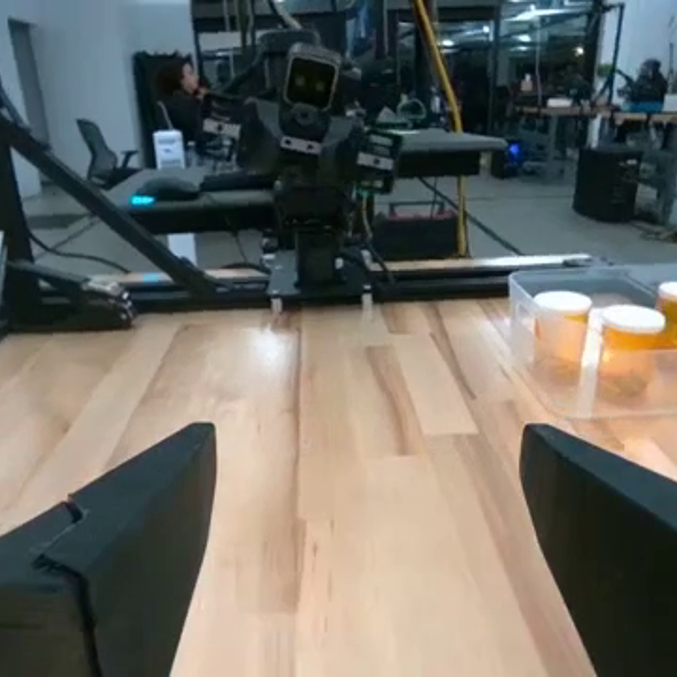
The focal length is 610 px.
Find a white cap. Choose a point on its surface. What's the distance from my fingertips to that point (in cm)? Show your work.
Where the fingertips would meet: pixel (381, 443), depth ≈ 10.9 cm
White cap: pixel (630, 318), depth ≈ 47.0 cm
Forward = object depth - fingertip depth = 47.0 - 10.9 = 36.1 cm
Right of the fingertips ≈ 23.0 cm
Down from the fingertips ≈ -3.5 cm
Straight-line distance = √(forward² + right² + down²) = √(36.1² + 23.0² + (-3.5)²) = 42.9 cm
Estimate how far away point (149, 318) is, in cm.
71.8
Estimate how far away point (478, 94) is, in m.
5.625
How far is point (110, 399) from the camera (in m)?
0.534
